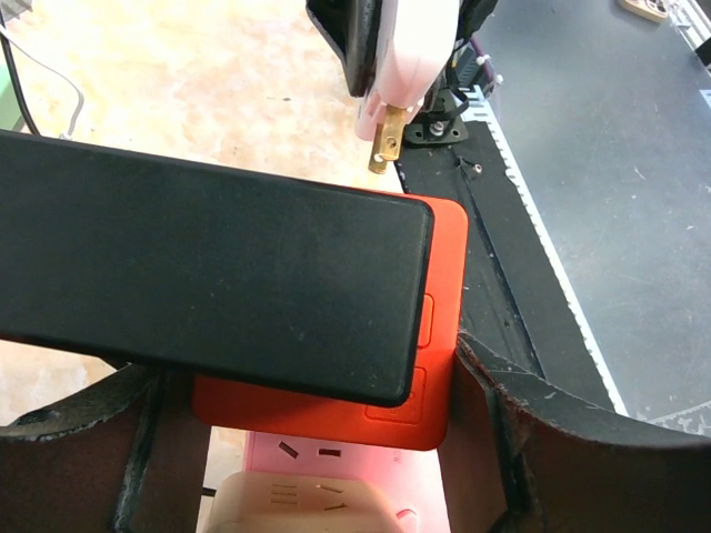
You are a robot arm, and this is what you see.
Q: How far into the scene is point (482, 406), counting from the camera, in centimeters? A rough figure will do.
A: 10 centimeters
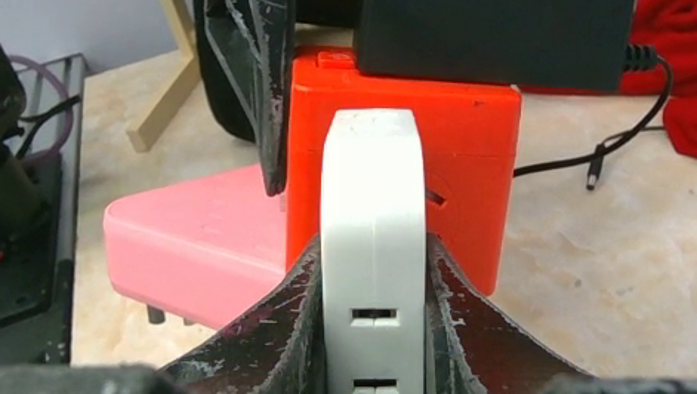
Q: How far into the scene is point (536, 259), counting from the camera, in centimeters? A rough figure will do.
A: 38 centimeters
